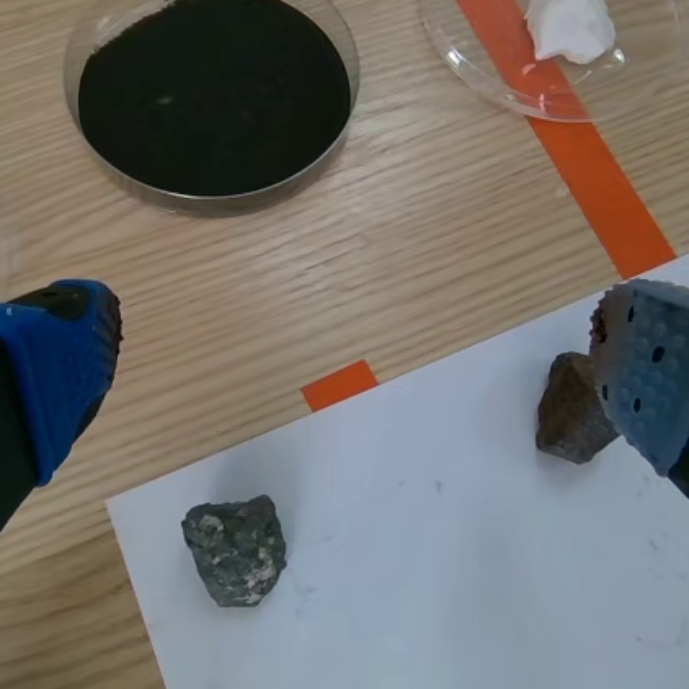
I'm curious how wide the dark stone located at (237, 551) is.
[a] 1.3 inches [b] 0.8 inches [c] 2.0 inches
b
Estimate the distance between the camera and the dark stone located at (237, 551).
[a] 1.2 inches [b] 3.3 inches [c] 5.5 inches [d] 2.0 inches
c
